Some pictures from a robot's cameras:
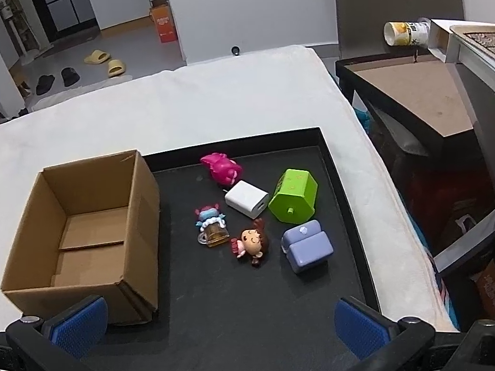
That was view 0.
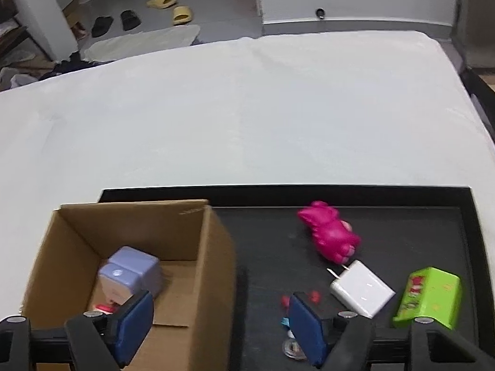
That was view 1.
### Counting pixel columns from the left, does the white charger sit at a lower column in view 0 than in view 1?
Yes.

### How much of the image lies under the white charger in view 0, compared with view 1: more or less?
More.

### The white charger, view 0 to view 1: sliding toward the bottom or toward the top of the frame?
Toward the bottom.

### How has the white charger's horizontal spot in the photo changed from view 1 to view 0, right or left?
Left.

